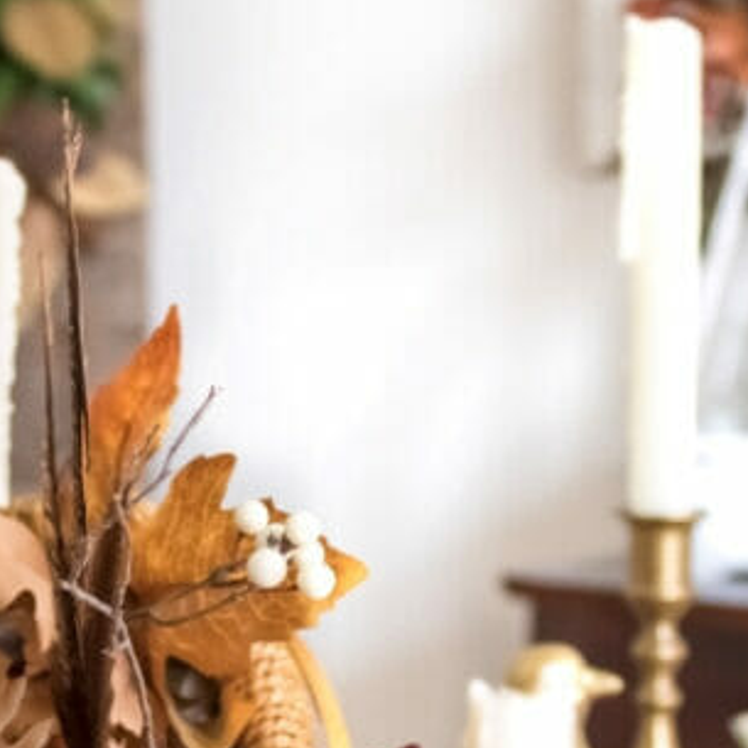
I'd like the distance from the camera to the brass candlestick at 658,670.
4.9 ft
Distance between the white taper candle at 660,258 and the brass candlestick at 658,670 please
0.6 ft
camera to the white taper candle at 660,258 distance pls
4.7 ft
